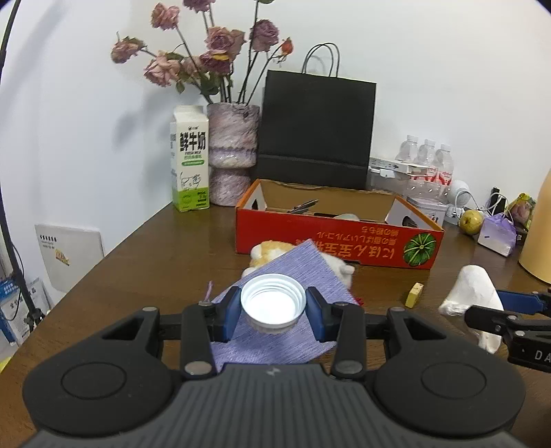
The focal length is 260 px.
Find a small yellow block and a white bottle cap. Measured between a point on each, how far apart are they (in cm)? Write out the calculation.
Small yellow block: at (414, 295), depth ≈ 27.1 cm
White bottle cap: at (273, 303), depth ≈ 14.4 cm
Offset across the image ≈ 17.4 cm
Depth offset = 27.1 - 14.4 = 12.7 cm
Straight-line distance = √(offset across the image² + depth offset²) = √(17.4² + 12.7²) = 21.5 cm
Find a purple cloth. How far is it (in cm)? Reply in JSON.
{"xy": [275, 347], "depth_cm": 20.5}
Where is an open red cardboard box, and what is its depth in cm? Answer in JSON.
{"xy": [338, 238], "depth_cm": 35.8}
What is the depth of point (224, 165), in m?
0.55
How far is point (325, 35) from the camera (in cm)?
53.2
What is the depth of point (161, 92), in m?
0.60
